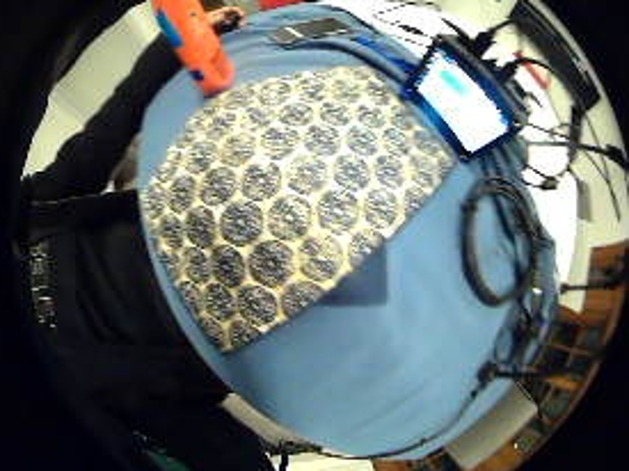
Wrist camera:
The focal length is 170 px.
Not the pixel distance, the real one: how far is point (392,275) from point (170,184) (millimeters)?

232 millimeters.

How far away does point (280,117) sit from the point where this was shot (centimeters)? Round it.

15 centimeters.

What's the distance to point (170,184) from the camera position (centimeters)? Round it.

13 centimeters.

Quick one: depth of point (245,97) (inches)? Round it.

6 inches.

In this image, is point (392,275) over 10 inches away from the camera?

No.

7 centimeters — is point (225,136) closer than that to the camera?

No.

